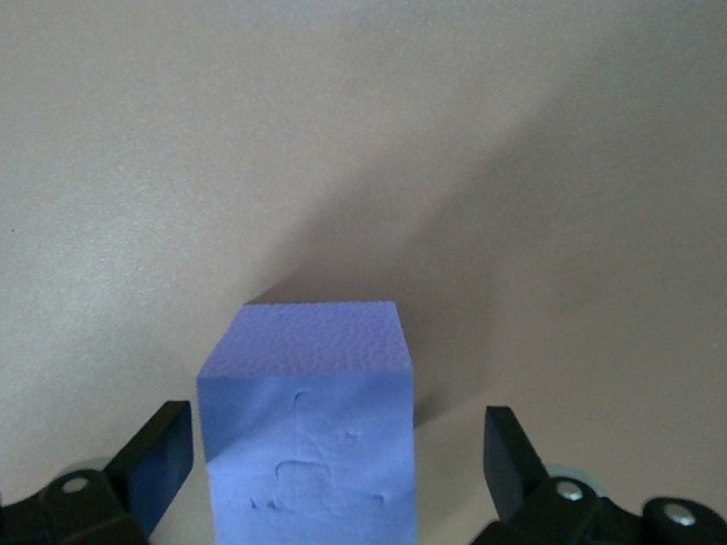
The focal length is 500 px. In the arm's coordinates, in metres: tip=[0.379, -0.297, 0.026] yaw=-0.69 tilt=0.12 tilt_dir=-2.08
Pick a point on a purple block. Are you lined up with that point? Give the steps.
Purple block: pixel (308, 436)
Spot straight below the gripper: (338, 430)
Gap right in the image ≈ -0.006 m
Gap up in the image ≈ 0.016 m
Image right, in the arm's axes = (cos(yaw), sin(yaw)) = (cos(-0.69), sin(-0.69)) = (0.771, -0.637)
Image up, in the arm's axes = (-sin(yaw), cos(yaw)) = (0.637, 0.771)
Move = gap right × image right + gap up × image up = -0.006 × (0.771, -0.637) + 0.016 × (0.637, 0.771) = (0.006, 0.016) m
New position = tip + move = (0.379, -0.297) + (0.006, 0.016) = (0.385, -0.281) m
Distance to move = √(0.006² + 0.016²) = 0.017 m
Lined up (within 0.02 m)? 0.017 < 0.02, so yes
